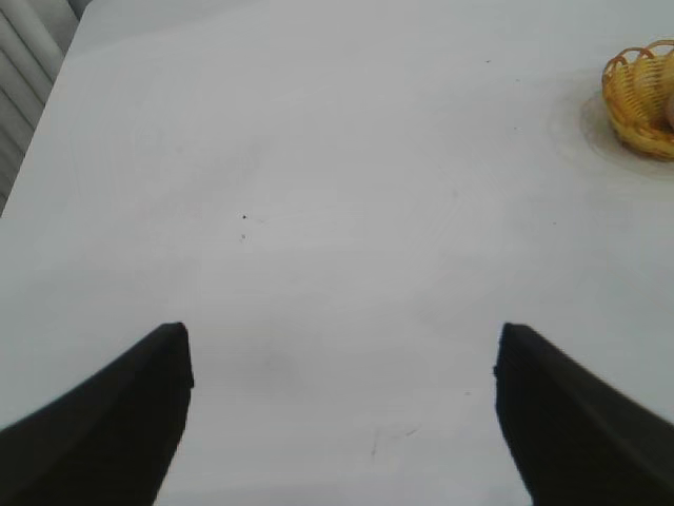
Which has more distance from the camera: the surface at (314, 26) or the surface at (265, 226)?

The surface at (314, 26), it's more distant.

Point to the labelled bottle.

I don't see a labelled bottle.

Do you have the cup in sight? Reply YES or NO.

NO

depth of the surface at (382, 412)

Maybe 34.9 centimeters.

